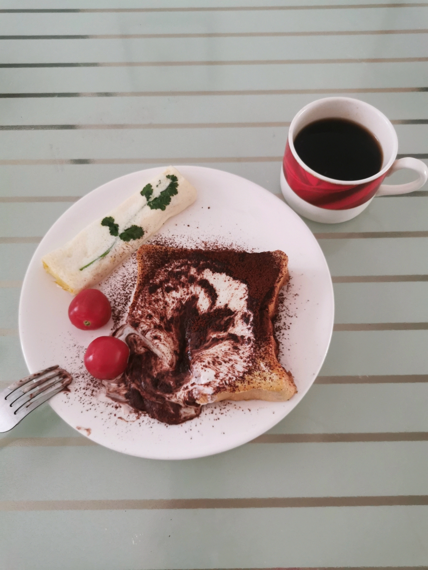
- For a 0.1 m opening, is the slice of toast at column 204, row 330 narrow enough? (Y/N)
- N
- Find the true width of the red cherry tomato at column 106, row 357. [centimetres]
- About 3.2 cm across.
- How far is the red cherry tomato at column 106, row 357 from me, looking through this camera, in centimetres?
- The depth is 35.3 cm.
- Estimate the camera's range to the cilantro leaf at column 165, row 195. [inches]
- 15.6 in or so.
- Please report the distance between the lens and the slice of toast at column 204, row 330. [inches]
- Maybe 14.8 in.
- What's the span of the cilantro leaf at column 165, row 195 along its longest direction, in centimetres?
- Best guess, 3.0 cm.
